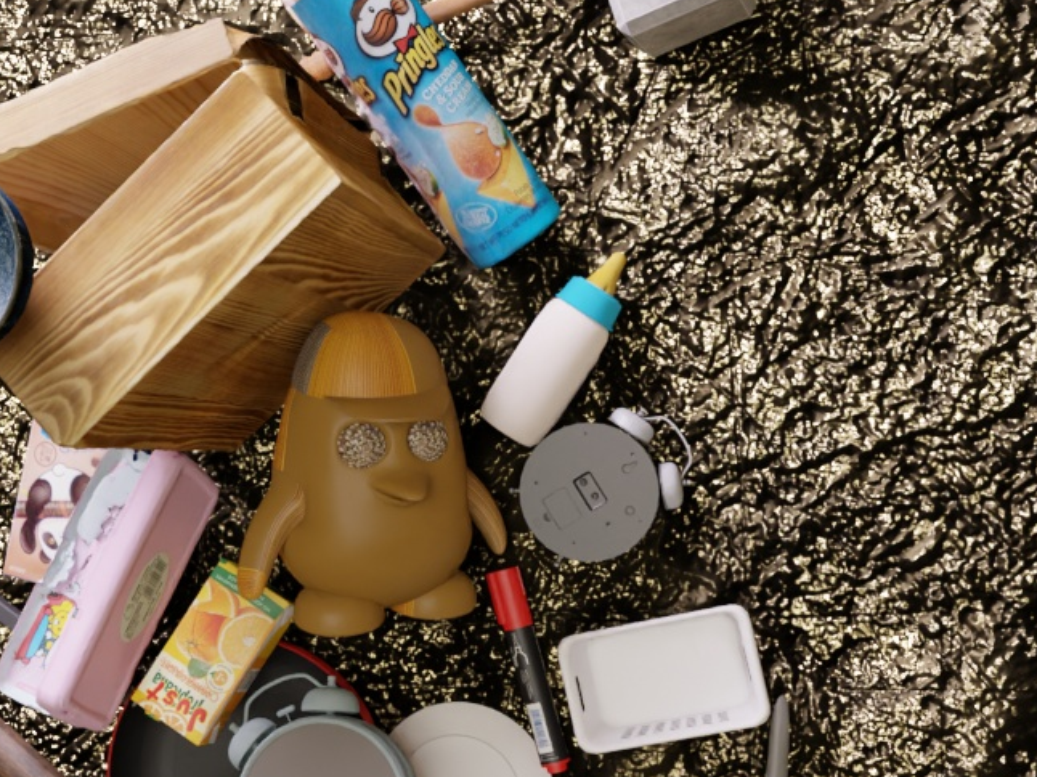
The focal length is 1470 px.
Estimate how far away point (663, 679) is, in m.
0.972
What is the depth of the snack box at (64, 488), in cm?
111.9
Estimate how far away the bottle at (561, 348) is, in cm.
101.3
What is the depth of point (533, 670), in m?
1.024
